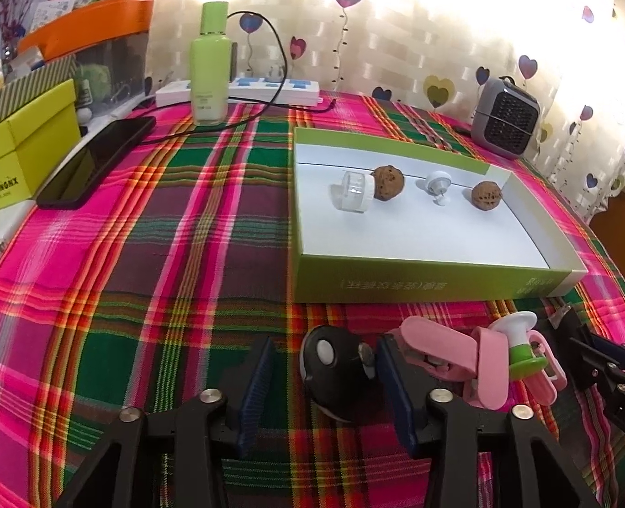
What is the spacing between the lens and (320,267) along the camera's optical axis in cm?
12.2

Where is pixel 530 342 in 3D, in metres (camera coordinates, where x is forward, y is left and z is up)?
(0.125, -0.131, -0.052)

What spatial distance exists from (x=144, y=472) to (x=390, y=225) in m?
0.196

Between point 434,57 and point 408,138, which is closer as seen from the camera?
point 408,138

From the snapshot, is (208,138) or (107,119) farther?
(107,119)

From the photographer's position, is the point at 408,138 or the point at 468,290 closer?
the point at 468,290

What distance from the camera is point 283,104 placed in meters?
0.368

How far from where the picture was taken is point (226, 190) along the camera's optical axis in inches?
8.03

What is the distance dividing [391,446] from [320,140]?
0.220 m

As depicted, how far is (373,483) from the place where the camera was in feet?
0.281

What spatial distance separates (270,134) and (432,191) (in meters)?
0.176

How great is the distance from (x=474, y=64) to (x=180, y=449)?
69.7cm

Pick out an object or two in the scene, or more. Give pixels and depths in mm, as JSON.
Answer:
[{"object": "green bottle", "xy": [210, 63], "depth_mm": 241}, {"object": "power strip", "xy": [257, 89], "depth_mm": 348}, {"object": "white knob", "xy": [437, 184], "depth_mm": 224}, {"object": "white round case", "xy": [353, 190], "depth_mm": 183}, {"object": "black phone", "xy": [97, 160], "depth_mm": 208}, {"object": "grey fan heater", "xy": [505, 119], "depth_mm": 343}]

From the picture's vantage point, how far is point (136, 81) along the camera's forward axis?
15.28 inches

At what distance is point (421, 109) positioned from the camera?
48.3cm

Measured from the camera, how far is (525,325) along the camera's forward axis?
0.119 meters

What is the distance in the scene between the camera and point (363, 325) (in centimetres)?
13.9

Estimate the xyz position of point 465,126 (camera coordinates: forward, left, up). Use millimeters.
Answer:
(469, -305, 264)
